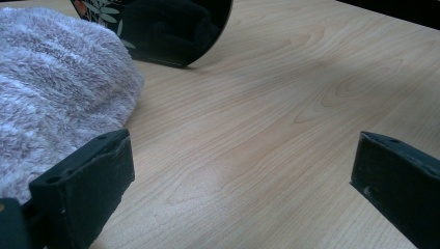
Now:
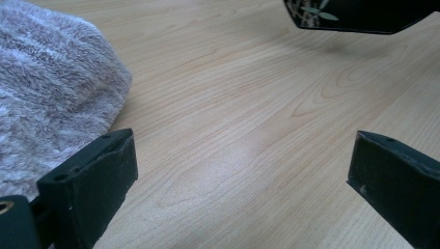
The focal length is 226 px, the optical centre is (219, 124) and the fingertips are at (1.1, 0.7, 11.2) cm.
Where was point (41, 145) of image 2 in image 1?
[62, 141]
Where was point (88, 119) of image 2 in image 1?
[103, 120]
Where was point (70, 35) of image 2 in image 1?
[92, 41]
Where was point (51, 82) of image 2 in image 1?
[73, 83]
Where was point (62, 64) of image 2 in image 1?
[84, 68]
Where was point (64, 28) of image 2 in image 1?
[87, 34]
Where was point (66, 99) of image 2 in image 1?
[85, 99]
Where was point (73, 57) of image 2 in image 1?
[94, 61]
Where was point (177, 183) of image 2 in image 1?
[186, 182]
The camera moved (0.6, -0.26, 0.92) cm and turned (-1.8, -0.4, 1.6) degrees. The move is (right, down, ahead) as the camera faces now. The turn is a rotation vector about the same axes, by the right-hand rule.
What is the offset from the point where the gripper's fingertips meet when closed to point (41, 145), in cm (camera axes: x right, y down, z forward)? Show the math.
Match in image 1: (62, 141)
Lens distortion: small
Corrected for the turn = (62, 141) rotated by (1.8, 0.4, -1.6) degrees = (65, 138)
Parallax in x = 65 - 41 = 24 px
Pixels from centre = 65 - 219 = -154 px
Depth = (focal length · move right - pixels from centre · move ahead) / parallax = (226 · 0.6 - (-154) · 0.92) / 24 = (135.6 - (-141.68)) / 24 = 277.28 / 24 = 11.6 cm
Right of the camera = (x - centre x) · depth / focal length = (41 - 219) · 11.6 / 226 = -9.1 cm
Down from the camera = (y - centre y) · depth / focal length = (145 - 124) · 11.6 / 226 = 1.1 cm
Offset = (right, down, depth) - fingertips = (-9.1, 1.1, 11.6) - (1.1, 0.7, 11.2) = (-10.2, 0.4, 0.4) cm
Between the fingers? no
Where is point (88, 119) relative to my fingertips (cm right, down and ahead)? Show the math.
Match in image 1: (103, 120)
Lens distortion: small
Corrected for the turn = (103, 120) rotated by (1.8, 0.4, -1.6) degrees = (105, 116)
Parallax in x = 105 - 88 = 17 px
Pixels from centre = 105 - 219 = -114 px
Depth = (focal length · move right - pixels from centre · move ahead) / parallax = (226 · 0.6 - (-114) · 0.92) / 17 = (135.6 - (-104.88)) / 17 = 240.48 / 17 = 14.1 cm
Right of the camera = (x - centre x) · depth / focal length = (88 - 219) · 14.1 / 226 = -8.2 cm
Down from the camera = (y - centre y) · depth / focal length = (119 - 124) · 14.1 / 226 = -0.3 cm
Offset = (right, down, depth) - fingertips = (-8.2, -0.3, 14.1) - (1.1, 0.7, 11.2) = (-9.3, -1.0, 2.9) cm
Between the fingers? no
